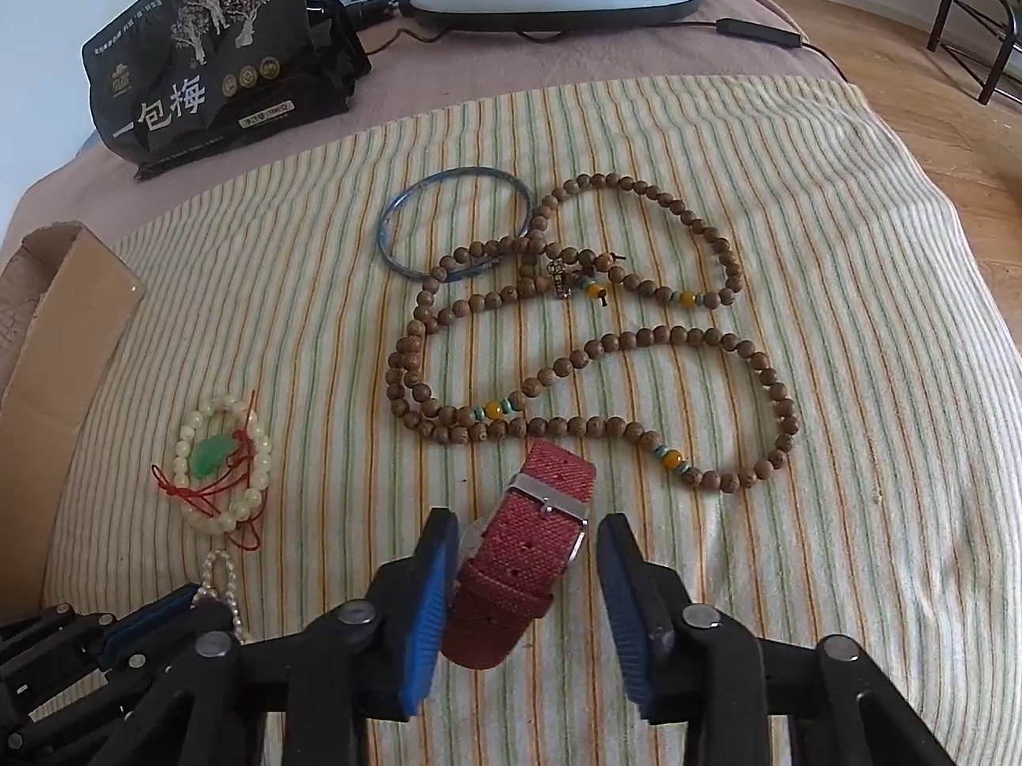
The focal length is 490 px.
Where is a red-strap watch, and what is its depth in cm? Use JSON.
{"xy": [524, 557], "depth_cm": 9.7}
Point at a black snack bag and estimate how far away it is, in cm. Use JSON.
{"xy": [212, 61], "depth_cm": 22.5}
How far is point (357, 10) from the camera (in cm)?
32.3
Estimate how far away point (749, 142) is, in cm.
20.4
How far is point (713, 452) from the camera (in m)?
0.15
